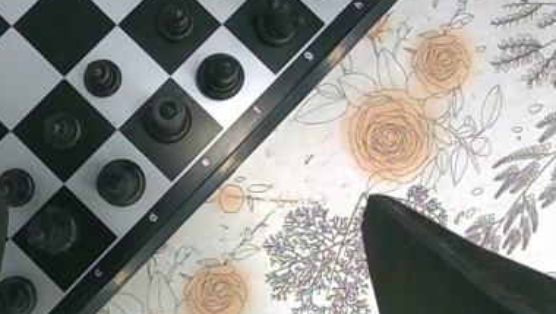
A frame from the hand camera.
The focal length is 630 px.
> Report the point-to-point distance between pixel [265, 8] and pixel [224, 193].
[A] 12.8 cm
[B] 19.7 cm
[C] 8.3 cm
C
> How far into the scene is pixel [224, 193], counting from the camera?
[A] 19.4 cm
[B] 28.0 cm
B
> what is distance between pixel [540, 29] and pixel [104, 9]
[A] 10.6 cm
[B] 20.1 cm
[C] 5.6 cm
B
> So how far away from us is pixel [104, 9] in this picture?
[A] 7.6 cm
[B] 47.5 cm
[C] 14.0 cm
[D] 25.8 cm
D
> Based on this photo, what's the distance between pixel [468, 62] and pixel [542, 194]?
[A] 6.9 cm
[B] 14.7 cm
A
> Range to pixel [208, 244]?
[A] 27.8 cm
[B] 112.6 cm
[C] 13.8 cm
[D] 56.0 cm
A
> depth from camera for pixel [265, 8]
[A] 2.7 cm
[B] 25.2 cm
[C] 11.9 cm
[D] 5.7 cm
B
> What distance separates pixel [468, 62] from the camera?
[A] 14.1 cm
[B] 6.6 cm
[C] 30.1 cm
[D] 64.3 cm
C
